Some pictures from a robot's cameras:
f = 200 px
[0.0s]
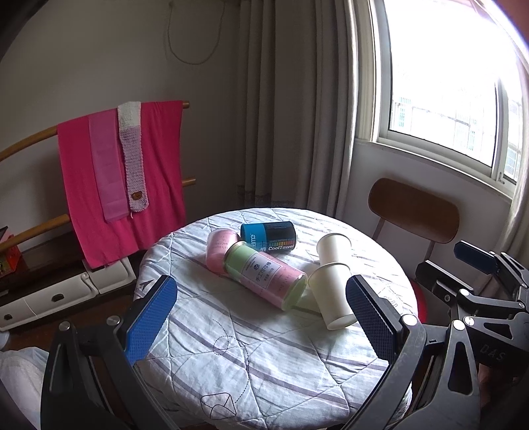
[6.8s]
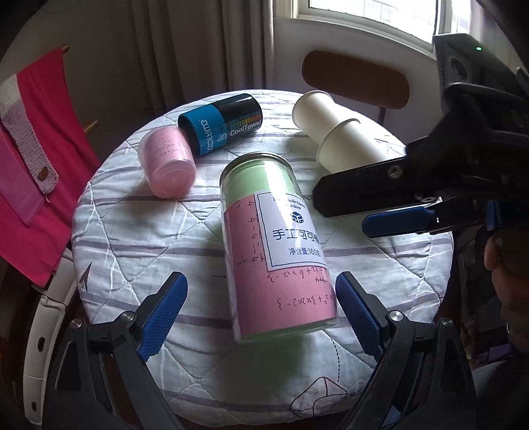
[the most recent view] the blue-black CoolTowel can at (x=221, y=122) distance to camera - 23 cm
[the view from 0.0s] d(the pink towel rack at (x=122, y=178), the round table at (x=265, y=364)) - 99 cm
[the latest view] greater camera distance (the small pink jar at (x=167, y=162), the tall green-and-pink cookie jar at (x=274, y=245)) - The small pink jar
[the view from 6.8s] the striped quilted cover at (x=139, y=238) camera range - 18 cm
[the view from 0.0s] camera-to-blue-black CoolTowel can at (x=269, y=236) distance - 39 cm
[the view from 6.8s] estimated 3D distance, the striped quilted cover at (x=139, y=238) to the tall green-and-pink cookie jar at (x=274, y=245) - 15 cm
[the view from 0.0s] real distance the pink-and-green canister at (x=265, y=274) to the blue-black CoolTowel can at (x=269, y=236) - 11 cm
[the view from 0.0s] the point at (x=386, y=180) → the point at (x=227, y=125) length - 115 cm
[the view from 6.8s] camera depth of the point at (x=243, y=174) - 14 cm
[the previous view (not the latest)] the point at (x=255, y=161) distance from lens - 127 cm
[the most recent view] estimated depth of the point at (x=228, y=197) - 14 cm
